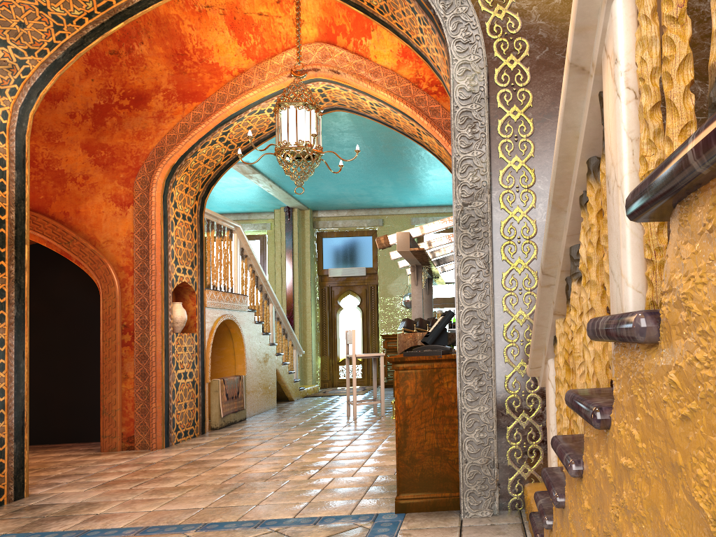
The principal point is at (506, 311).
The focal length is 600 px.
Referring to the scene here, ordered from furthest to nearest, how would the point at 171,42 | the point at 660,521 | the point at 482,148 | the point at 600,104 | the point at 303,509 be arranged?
the point at 171,42
the point at 303,509
the point at 482,148
the point at 600,104
the point at 660,521

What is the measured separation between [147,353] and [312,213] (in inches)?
330

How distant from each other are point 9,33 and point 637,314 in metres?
5.65

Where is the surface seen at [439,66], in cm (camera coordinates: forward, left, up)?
(484, 54, 198)

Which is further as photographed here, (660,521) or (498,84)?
(498,84)

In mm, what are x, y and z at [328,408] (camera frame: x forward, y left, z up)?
(10360, 2986, -1696)

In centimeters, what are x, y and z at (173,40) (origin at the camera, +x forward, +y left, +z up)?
(692, 386, 315)

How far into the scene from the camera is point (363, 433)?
293 inches

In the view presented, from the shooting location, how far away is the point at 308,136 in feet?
20.0

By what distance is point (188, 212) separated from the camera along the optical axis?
7.75 m

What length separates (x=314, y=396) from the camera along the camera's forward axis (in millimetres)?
12752

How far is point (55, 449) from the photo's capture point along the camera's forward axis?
23.7ft

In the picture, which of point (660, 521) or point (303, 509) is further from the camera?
point (303, 509)

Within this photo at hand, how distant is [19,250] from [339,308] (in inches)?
399

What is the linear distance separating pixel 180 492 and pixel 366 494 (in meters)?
1.61

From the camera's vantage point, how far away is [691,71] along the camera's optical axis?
40.9 inches

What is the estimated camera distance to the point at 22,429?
4842 mm

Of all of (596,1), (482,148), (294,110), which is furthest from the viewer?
(294,110)

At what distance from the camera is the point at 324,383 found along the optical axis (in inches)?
585

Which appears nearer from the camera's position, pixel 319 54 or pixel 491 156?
pixel 491 156

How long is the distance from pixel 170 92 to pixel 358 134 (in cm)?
292

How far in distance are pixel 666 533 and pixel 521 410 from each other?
3072 mm

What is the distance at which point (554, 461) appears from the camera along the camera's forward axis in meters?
2.80
